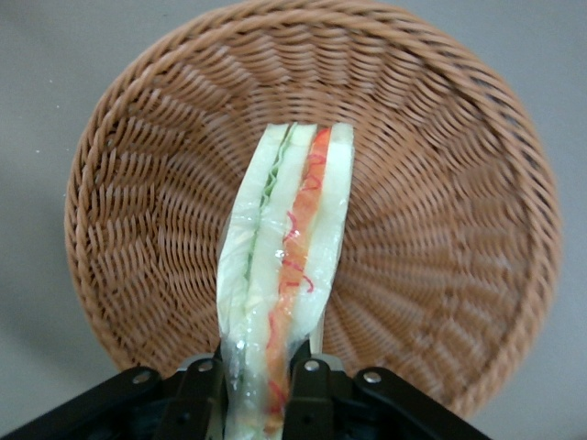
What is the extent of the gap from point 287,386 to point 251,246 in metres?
0.056

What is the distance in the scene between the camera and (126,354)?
24.3cm

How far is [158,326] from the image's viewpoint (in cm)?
26.2

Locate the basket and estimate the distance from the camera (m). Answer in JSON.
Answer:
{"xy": [440, 230], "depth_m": 0.238}

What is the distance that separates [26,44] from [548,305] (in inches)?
14.72

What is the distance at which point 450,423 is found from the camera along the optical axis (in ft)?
0.293

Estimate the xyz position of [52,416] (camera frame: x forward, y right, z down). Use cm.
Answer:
(9.4, -6.4, 5.1)

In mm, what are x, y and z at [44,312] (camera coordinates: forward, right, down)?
(303, -215, 75)

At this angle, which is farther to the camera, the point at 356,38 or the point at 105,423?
the point at 356,38

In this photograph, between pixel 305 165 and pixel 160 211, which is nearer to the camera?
pixel 305 165

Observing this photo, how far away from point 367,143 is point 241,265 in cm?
13.0

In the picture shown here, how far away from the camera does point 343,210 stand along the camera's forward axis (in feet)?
0.513

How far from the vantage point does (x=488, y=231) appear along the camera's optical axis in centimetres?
21.9

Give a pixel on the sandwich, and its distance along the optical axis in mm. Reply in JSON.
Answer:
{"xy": [284, 274], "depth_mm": 143}

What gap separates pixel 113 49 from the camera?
0.796ft

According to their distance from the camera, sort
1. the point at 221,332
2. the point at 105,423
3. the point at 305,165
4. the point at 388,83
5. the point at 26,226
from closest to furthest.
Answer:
the point at 105,423 < the point at 221,332 < the point at 305,165 < the point at 388,83 < the point at 26,226

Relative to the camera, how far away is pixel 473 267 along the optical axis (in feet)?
0.764

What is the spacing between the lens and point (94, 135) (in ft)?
0.670

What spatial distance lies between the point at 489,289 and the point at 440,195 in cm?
6.6
